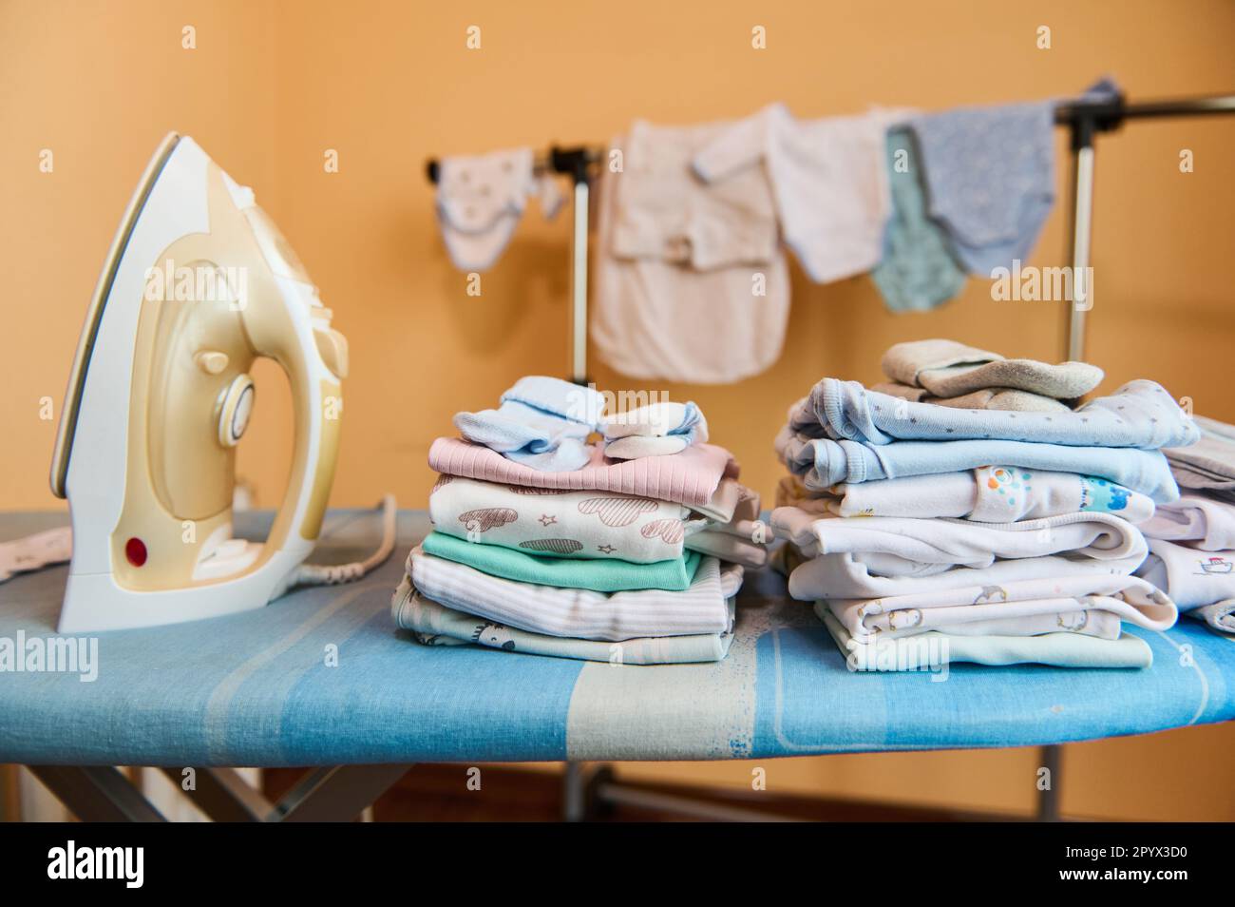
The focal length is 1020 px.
> I'd like to know the width of the folded baby clothes pile near (976,520). A rough figure will do.
211 millimetres
> Estimate the actual length of the folded blue baby clothing near (949,423). A rough figure will do.
215 millimetres
> Which is more close to camera, the steam iron or the folded mint green garment near (986,649)?
The folded mint green garment
> I'm curious how long the folded mint green garment near (986,649) is. A rough figure will do.
165 millimetres
> What's the distance to the baby garment with star print near (560,522) from the camera position? A rough figure will do.
548 millimetres
> What's the biggest dimension of the folded pink garment near (599,472)? A rough figure will do.
166 millimetres
